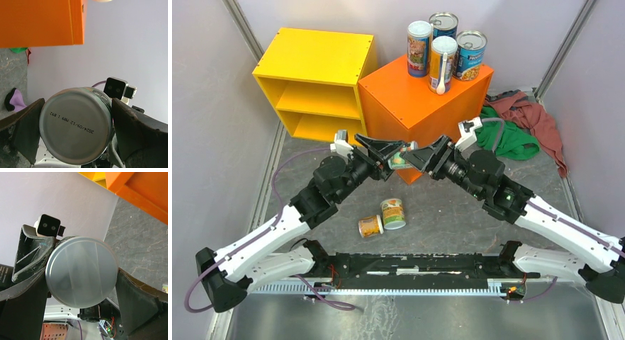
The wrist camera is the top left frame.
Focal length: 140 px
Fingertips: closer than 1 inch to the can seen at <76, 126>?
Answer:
No.
